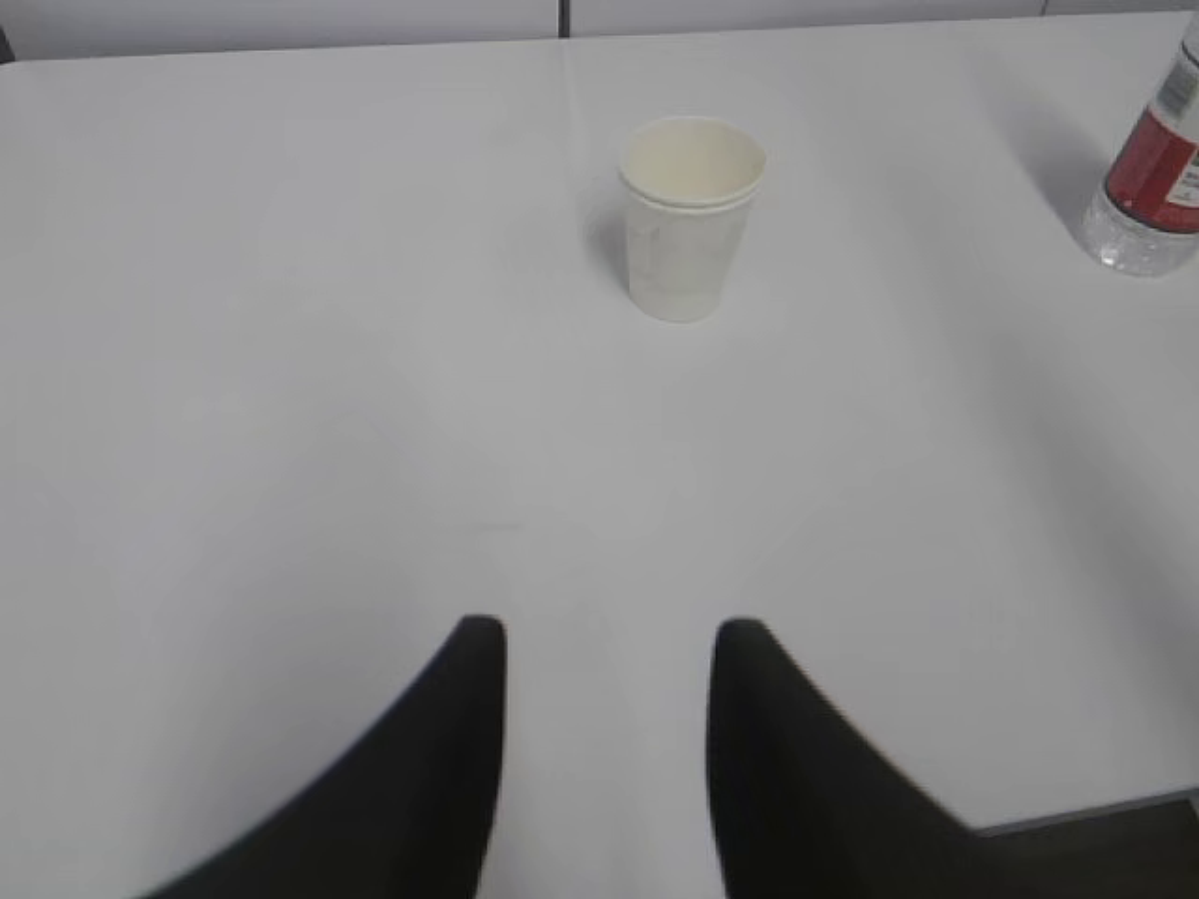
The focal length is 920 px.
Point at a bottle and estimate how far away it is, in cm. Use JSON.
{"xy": [1143, 214], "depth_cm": 49.7}
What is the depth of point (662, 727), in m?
0.342
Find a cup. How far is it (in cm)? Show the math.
Position in the image: (694, 169)
Edges: (643, 309), (708, 119)
Size in the image = √((708 - 643)² + (309 - 119)²) = 201 px
Real size ≈ 10.0 cm
Distance from the camera = focal length · real size / size in the image = 920 · 10.0 / 201 = 45.8 cm
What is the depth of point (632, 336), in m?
0.476
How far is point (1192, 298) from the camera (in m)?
0.508
